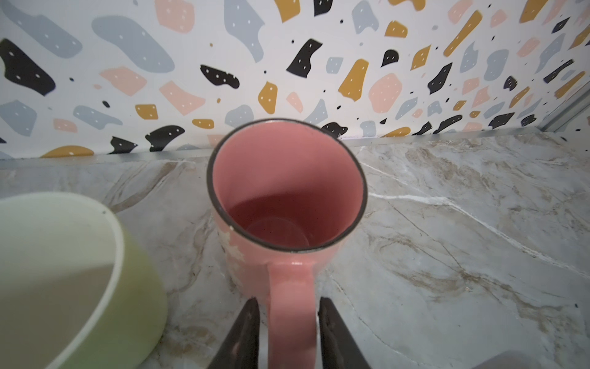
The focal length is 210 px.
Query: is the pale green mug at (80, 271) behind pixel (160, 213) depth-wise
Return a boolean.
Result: false
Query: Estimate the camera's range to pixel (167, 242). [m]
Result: Around 0.199 m.
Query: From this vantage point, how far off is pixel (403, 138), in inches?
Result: Pixel (403, 138) sits about 14.7 in away.
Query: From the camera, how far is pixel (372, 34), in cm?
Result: About 25.0 cm from the camera.
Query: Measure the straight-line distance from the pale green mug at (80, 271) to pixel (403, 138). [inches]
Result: The distance is about 17.3 in.
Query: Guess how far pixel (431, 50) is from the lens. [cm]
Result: 28.7 cm from the camera.
